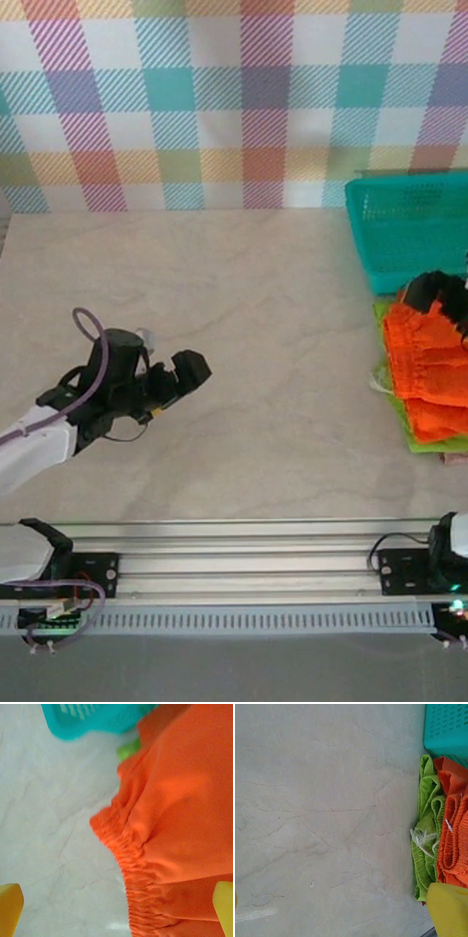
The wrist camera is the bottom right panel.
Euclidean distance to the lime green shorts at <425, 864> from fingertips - 15.1 in
